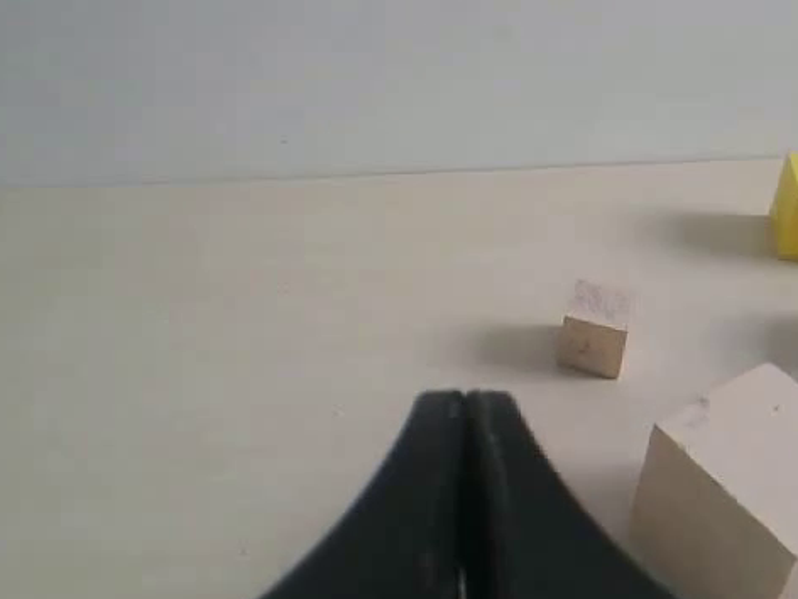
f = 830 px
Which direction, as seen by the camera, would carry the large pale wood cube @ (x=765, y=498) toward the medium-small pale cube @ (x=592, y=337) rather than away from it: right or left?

left

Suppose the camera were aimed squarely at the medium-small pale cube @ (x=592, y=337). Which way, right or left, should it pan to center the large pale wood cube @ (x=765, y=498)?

right

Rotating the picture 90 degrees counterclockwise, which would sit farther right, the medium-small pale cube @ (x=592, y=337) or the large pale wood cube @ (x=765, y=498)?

the large pale wood cube

